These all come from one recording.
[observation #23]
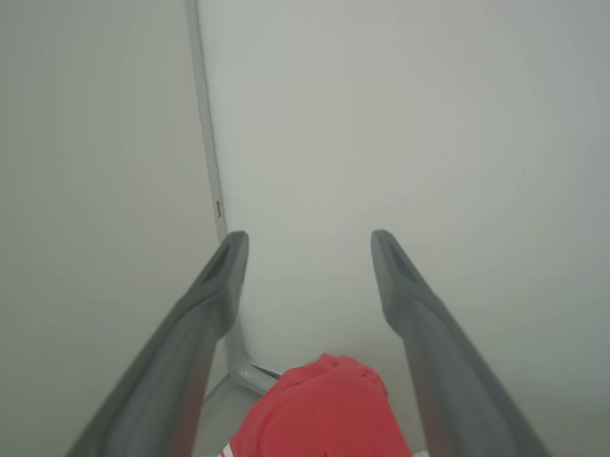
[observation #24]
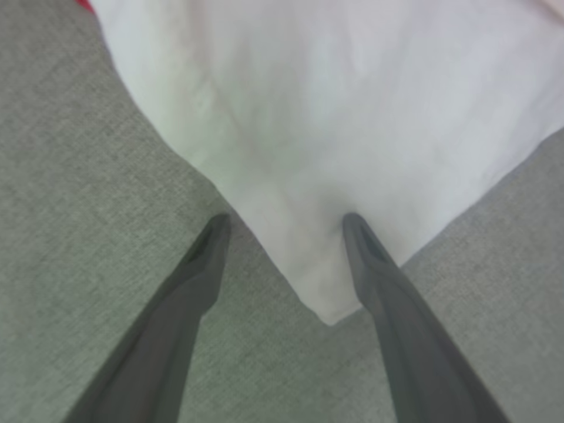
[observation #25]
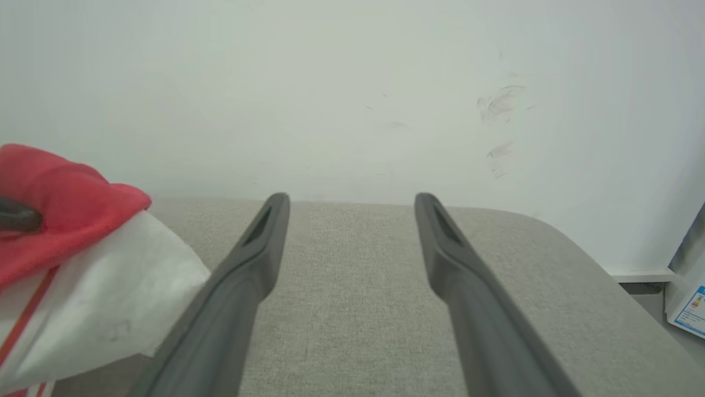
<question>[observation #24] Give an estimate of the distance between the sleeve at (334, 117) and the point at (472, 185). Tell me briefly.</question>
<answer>Around 2.1in, point to point.</answer>
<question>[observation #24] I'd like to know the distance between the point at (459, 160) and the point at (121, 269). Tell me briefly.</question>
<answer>Somewhere around 4.8in.</answer>
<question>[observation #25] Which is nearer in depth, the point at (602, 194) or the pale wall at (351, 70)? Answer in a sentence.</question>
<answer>The pale wall at (351, 70) is in front.</answer>
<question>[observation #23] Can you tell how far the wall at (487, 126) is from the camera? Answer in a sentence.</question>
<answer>The depth is 17.0in.</answer>
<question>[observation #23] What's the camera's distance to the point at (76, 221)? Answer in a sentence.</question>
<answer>That's 18.4in.</answer>
